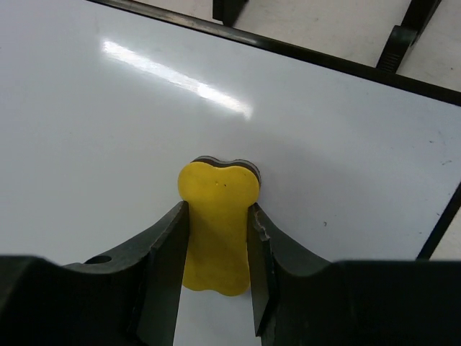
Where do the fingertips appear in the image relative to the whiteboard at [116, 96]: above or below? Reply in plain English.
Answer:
In the image, the fingertips are below the whiteboard at [116, 96].
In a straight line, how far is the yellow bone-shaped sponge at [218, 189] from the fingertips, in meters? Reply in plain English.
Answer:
Distance from the fingertips to the yellow bone-shaped sponge: 0.018 meters.
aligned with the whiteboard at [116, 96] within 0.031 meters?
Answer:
No
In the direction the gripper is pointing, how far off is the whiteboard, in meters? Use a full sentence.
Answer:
Ignoring sideways offset, the whiteboard is ahead of the fingertips along the gripper's pointing direction by 0.059 meters.
